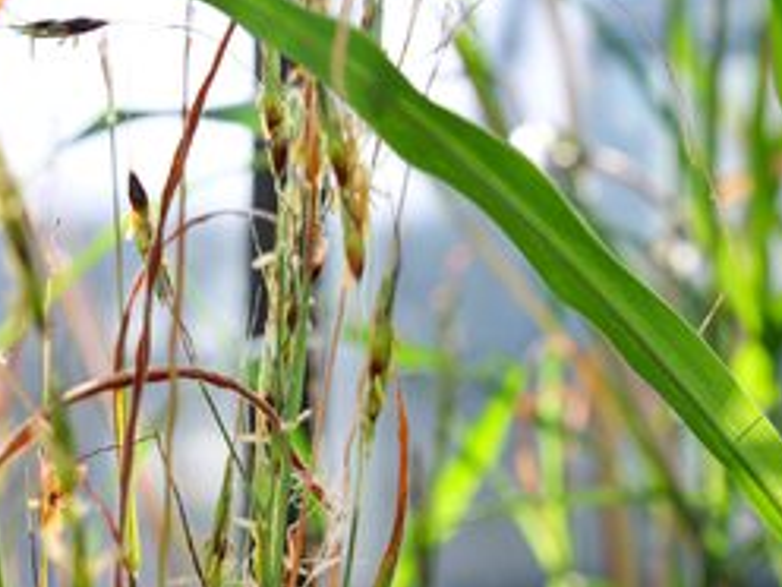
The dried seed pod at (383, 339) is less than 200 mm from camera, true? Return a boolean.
False
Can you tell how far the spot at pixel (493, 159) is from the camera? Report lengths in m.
0.61
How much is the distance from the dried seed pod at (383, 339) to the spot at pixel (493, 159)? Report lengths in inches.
2
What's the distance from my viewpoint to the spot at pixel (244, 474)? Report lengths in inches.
25
